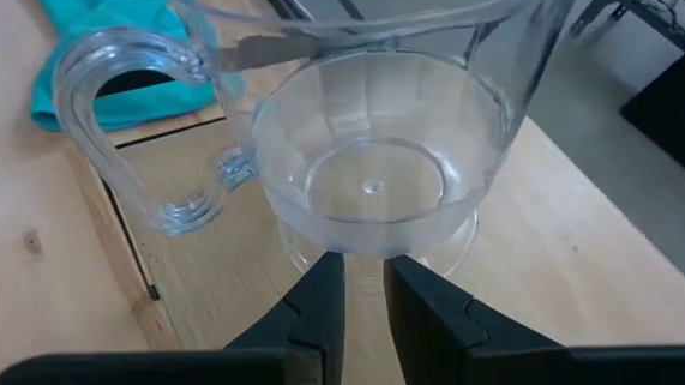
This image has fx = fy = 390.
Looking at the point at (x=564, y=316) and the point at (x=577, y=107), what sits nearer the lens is the point at (x=564, y=316).
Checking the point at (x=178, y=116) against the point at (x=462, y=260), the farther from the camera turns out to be the point at (x=178, y=116).
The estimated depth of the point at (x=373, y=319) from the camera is 129 millimeters.
